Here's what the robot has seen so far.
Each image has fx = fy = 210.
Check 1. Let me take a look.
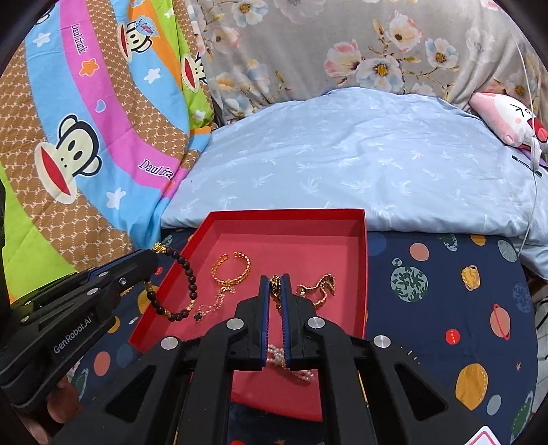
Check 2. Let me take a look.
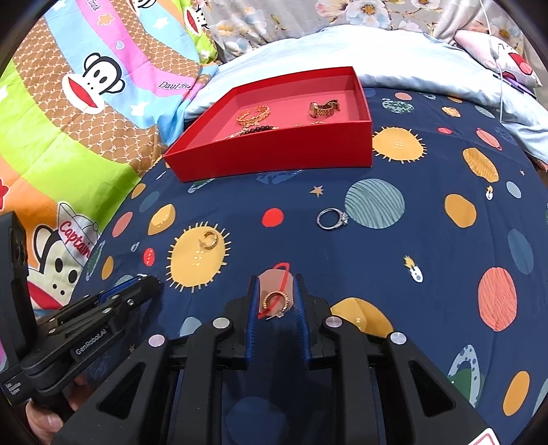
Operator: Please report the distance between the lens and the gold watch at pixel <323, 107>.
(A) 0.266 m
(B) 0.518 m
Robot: (A) 0.266 m
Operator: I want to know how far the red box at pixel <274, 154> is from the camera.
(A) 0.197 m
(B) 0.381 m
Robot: (A) 0.197 m
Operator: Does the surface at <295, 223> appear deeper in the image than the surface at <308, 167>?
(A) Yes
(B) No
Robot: (B) No
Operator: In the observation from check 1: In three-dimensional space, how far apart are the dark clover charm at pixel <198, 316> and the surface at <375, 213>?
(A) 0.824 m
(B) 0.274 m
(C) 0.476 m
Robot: (B) 0.274 m
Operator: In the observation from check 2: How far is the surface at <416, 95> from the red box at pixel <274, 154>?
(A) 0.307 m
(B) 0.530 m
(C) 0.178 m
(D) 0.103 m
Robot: (A) 0.307 m
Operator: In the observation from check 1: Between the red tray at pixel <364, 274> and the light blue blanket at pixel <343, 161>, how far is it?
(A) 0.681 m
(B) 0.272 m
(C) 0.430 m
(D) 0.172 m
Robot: (B) 0.272 m
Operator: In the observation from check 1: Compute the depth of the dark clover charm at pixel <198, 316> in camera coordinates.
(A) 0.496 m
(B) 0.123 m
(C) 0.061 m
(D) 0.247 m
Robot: (D) 0.247 m
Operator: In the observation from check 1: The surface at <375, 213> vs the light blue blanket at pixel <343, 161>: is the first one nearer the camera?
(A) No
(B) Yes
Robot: (B) Yes
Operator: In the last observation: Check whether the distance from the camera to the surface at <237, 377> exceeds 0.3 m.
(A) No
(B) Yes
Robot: (A) No
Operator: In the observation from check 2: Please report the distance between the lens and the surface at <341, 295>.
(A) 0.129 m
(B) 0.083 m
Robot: (A) 0.129 m
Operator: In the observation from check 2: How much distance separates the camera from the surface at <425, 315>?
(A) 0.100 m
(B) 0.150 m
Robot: (A) 0.100 m
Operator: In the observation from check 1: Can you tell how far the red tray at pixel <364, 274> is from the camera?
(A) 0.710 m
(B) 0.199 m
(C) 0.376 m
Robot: (B) 0.199 m
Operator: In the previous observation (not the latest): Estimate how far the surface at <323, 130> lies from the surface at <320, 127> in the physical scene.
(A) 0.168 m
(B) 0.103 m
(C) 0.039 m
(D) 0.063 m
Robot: (C) 0.039 m
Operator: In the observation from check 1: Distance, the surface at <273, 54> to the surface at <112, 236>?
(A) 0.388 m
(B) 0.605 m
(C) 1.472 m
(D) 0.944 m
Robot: (D) 0.944 m
